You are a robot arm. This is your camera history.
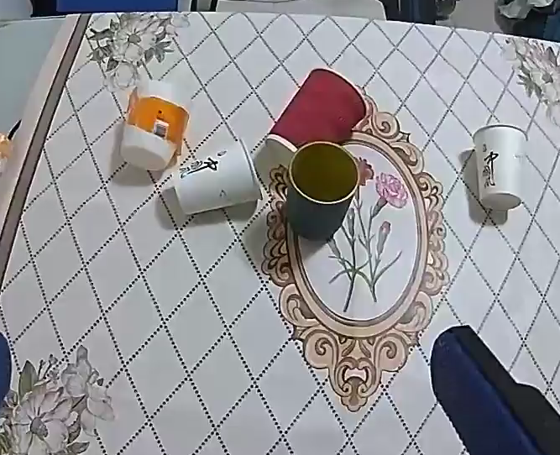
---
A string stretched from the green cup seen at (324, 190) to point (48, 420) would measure 0.38 metres.
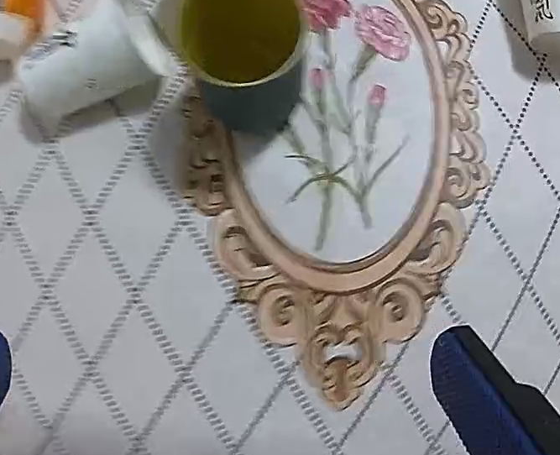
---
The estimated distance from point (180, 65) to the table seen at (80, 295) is 0.18 metres.
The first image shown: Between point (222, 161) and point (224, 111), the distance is 0.13 metres.
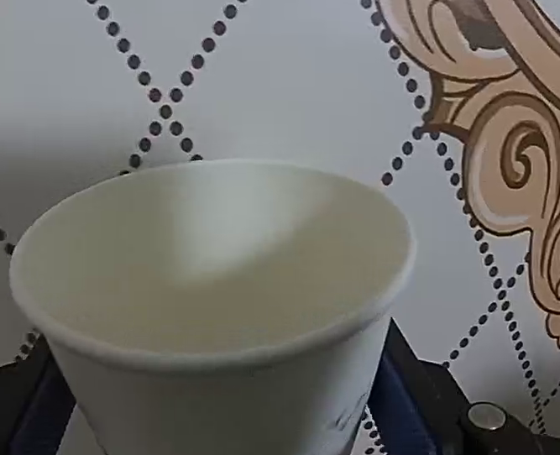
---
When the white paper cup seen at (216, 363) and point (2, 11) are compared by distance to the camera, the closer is the white paper cup seen at (216, 363).
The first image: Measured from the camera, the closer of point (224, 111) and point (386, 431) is point (386, 431).
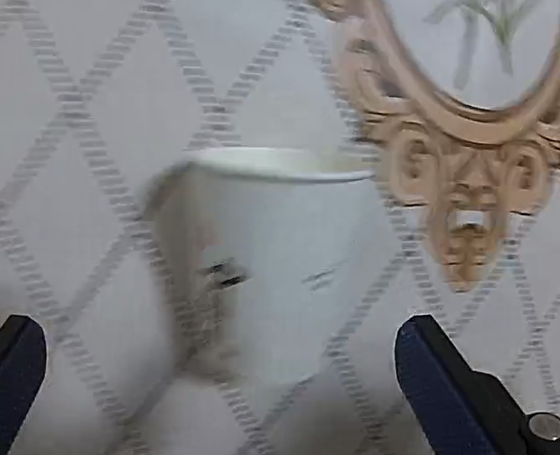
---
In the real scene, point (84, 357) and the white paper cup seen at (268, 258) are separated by 0.12 metres, point to point.
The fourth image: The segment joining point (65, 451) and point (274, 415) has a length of 0.11 metres.
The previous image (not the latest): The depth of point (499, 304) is 0.16 metres.
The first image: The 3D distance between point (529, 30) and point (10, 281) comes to 1.85 metres.
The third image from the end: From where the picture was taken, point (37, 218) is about 0.35 metres away.
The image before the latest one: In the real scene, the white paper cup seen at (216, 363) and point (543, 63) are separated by 0.13 metres, point to point.
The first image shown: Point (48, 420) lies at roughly 0.48 metres from the camera.
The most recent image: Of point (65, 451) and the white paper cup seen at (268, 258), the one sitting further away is point (65, 451).
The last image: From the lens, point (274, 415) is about 0.26 metres away.
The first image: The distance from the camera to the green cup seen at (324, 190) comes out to 0.54 metres.
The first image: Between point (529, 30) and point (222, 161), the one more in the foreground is point (222, 161).
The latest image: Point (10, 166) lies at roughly 0.22 metres from the camera.
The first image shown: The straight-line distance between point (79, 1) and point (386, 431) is 1.09 metres.
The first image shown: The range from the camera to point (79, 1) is 1.05 metres.
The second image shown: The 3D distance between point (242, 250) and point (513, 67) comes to 0.24 metres.
